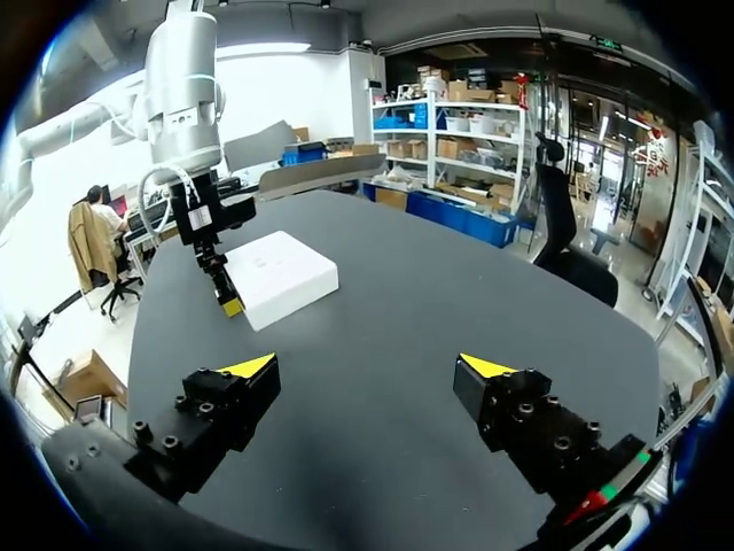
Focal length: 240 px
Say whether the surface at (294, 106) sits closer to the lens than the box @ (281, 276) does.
No
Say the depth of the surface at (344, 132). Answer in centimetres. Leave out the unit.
327.6
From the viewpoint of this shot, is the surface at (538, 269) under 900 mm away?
Yes
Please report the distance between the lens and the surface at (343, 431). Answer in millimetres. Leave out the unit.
177
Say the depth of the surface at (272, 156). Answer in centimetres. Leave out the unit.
261.3
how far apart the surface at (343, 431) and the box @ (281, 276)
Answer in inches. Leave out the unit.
8.7
